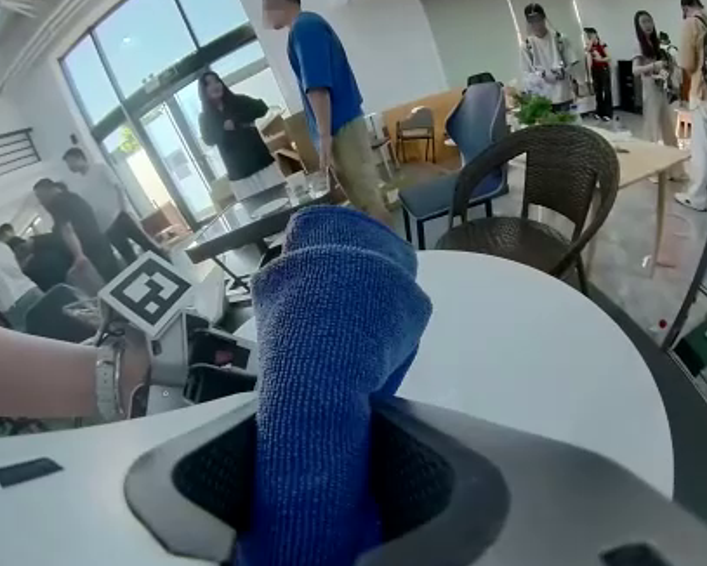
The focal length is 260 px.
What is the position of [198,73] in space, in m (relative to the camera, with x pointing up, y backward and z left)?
(3.280, -2.917, 2.348)

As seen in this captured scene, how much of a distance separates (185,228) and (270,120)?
2.72 m

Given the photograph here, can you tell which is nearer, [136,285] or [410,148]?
[136,285]

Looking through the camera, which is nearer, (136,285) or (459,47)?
(136,285)

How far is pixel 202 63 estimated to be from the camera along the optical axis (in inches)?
111.72

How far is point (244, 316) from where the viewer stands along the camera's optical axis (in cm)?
167.0

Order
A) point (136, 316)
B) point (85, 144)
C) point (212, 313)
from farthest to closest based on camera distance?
point (85, 144)
point (212, 313)
point (136, 316)

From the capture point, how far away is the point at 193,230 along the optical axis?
14.159 feet

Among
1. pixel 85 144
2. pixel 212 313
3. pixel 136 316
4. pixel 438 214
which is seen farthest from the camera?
pixel 85 144

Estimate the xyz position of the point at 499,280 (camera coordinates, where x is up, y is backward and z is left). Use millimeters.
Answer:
(1, -305, -178)

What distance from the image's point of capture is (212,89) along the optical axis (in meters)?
1.34

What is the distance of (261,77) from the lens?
313.6 cm

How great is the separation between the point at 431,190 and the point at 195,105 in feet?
13.98

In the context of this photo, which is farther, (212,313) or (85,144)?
(85,144)

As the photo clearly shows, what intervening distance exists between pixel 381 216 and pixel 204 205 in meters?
4.09

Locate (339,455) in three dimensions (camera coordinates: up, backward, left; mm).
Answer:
(-57, -79, 3)

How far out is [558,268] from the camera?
1.763 feet

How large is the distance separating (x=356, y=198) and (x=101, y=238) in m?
2.33

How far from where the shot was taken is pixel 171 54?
8.636 ft

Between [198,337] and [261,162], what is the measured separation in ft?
6.12

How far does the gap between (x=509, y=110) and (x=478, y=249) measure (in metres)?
0.86

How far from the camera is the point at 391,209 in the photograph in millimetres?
2238

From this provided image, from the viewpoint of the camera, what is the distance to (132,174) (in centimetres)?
353.4
